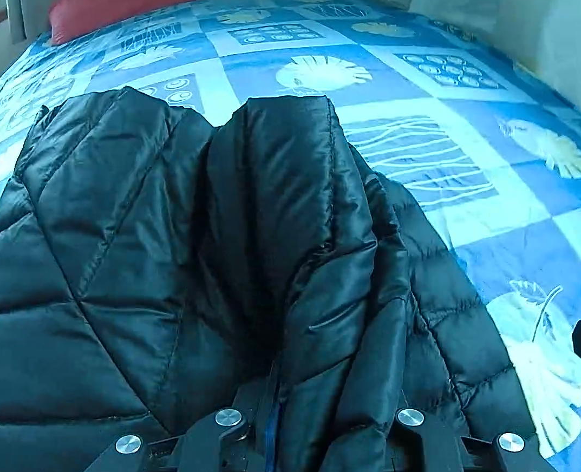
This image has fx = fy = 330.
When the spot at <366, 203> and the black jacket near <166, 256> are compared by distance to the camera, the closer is the spot at <366, 203>.
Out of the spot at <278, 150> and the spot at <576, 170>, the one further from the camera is the spot at <576, 170>.
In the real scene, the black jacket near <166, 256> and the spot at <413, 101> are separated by 0.340 meters, point to point.
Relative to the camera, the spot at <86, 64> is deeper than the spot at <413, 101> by 0.200 meters.
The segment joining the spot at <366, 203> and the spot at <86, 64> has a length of 0.759 meters.
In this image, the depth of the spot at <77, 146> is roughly 0.161 meters.
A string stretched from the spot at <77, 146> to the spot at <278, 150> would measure 0.128 meters.
